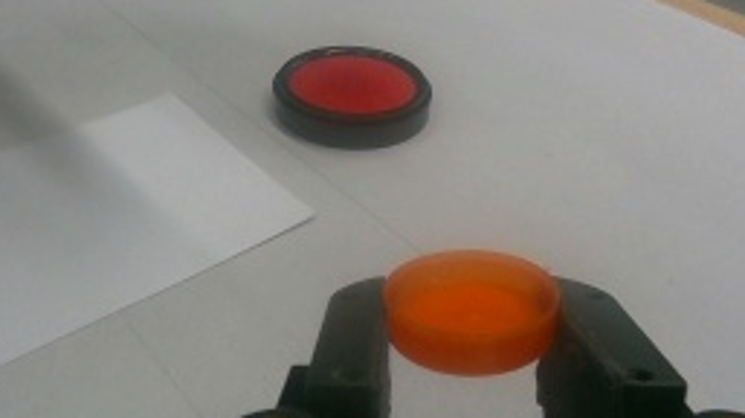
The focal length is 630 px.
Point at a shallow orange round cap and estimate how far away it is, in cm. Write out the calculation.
Position in the image: (473, 300)
Edges: (386, 312), (558, 312)
Apparent size = 558 - 386 = 172 px
Real size ≈ 2.3 cm
Depth = focal length · real size / apparent size = 630 · 2.3 / 172 = 8.4 cm
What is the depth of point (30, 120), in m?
0.25
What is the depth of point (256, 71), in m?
0.30
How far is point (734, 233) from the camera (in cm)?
24.1
